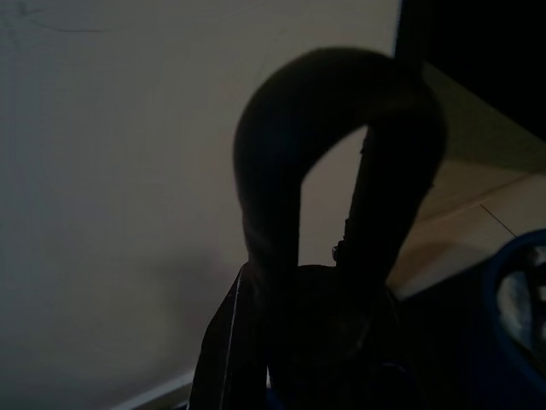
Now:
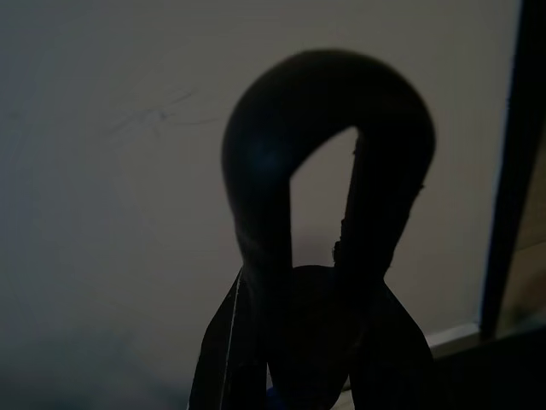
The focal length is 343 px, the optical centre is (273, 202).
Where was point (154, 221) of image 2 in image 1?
[26, 164]
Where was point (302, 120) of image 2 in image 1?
on the gripper
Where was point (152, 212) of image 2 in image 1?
[23, 151]
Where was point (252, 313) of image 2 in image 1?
on the gripper
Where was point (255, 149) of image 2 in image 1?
on the gripper
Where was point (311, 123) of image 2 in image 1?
on the gripper
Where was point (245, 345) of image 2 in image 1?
on the gripper
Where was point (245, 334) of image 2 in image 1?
on the gripper
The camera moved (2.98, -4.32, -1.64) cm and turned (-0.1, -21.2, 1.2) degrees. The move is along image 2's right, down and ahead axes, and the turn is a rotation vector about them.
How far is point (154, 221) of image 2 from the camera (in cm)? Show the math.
Same point in image 1: (26, 164)
Lens distortion: small
Without the rotation = (26, 164) rotated by (0.1, 21.2, -1.2) degrees = (183, 173)
Shift in y = 173 - 221 = -48 px
Pixels from centre = 173 - 202 = -29 px
Depth = (focal length * move down - pixels from centre * move ahead) / shift = (343 * (-4.32) - (-29) * (-1.64)) / (-48) = (-1481.76 - 47.56) / (-48) = -1529.32 / (-48) = 31.9 cm
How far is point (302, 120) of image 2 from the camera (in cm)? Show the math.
Same point in image 1: it moves with the camera, so can't triangulate
Estimated depth ~ 4.3 cm
